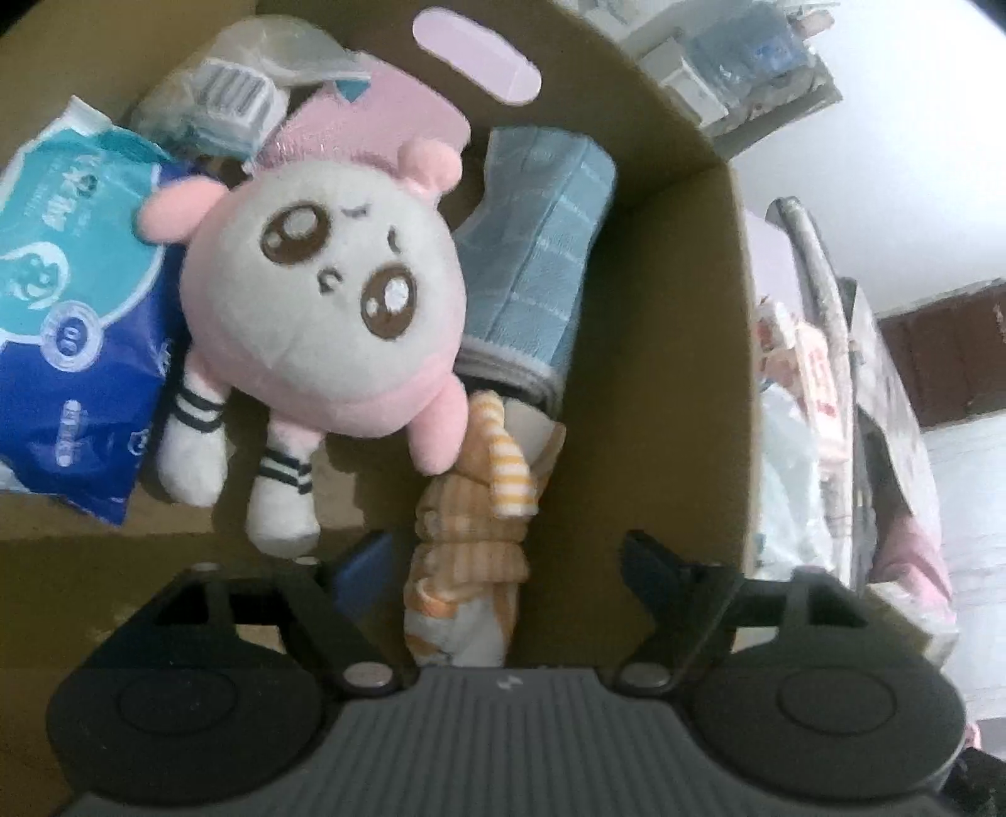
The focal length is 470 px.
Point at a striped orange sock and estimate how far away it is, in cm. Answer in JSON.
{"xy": [472, 521], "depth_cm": 16.0}
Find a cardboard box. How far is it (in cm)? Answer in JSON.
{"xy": [666, 351], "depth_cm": 19.1}
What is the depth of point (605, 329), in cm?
22.6
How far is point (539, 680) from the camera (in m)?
0.061
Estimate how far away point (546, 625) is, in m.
0.169
